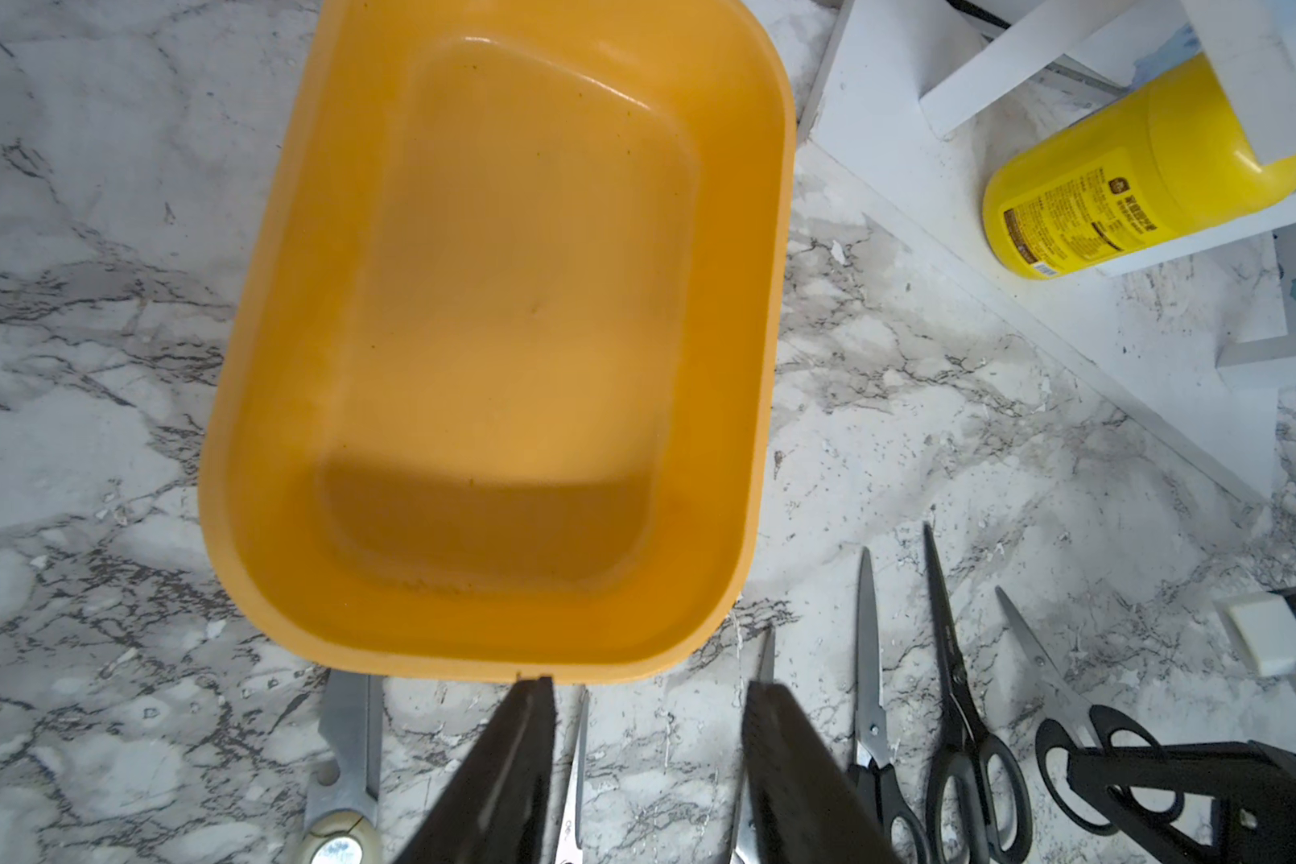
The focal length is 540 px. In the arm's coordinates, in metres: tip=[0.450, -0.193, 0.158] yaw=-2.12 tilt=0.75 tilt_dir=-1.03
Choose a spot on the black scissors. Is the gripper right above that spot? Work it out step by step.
Black scissors: pixel (964, 755)
Where the gripper would land: (512, 591)
Error right in the image ≈ 0.243 m
Error up in the image ≈ -0.093 m
Image right, in the arm's axes = (cos(yaw), sin(yaw)) = (cos(-2.12), sin(-2.12)) = (-0.522, -0.853)
Image up, in the arm's axes = (-sin(yaw), cos(yaw)) = (0.853, -0.522)
Move = error right × image right + error up × image up = 0.243 × (-0.522, -0.853) + (-0.093) × (0.853, -0.522) = (-0.206, -0.159) m
Target = tip + move = (0.450, -0.193) + (-0.206, -0.159) = (0.244, -0.352) m
Distance to move = √((-0.206)² + (-0.159)²) = 0.260 m
Lined up (within 0.02 m)? 0.260 ≥ 0.02, so no
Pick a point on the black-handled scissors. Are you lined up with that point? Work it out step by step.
Black-handled scissors: pixel (873, 775)
Where the gripper would land: (512, 591)
Error right in the image ≈ 0.186 m
Error up in the image ≈ -0.095 m
Image right, in the arm's axes = (cos(yaw), sin(yaw)) = (cos(-2.12), sin(-2.12)) = (-0.522, -0.853)
Image up, in the arm's axes = (-sin(yaw), cos(yaw)) = (0.853, -0.522)
Move = error right × image right + error up × image up = 0.186 × (-0.522, -0.853) + (-0.095) × (0.853, -0.522) = (-0.178, -0.109) m
Target = tip + move = (0.450, -0.193) + (-0.178, -0.109) = (0.272, -0.302) m
Distance to move = √((-0.178)² + (-0.109)²) = 0.209 m
Lined up (within 0.02 m)? 0.209 ≥ 0.02, so no
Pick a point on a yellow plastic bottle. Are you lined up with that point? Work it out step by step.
Yellow plastic bottle: pixel (1152, 171)
Where the gripper would land: (512, 591)
Error right in the image ≈ 0.267 m
Error up in the image ≈ 0.174 m
Image right, in the arm's axes = (cos(yaw), sin(yaw)) = (cos(-2.12), sin(-2.12)) = (-0.522, -0.853)
Image up, in the arm's axes = (-sin(yaw), cos(yaw)) = (0.853, -0.522)
Move = error right × image right + error up × image up = 0.267 × (-0.522, -0.853) + 0.174 × (0.853, -0.522) = (0.009, -0.319) m
Target = tip + move = (0.450, -0.193) + (0.009, -0.319) = (0.459, -0.512) m
Distance to move = √(0.009² + (-0.319)²) = 0.319 m
Lined up (within 0.02 m)? 0.319 ≥ 0.02, so no
